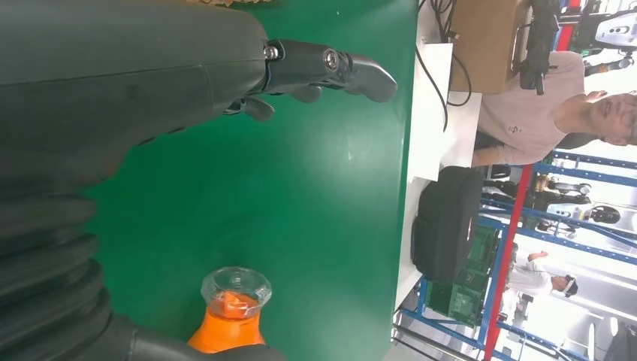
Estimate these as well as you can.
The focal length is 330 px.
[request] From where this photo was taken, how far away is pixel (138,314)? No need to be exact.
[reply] Roughly 10 inches
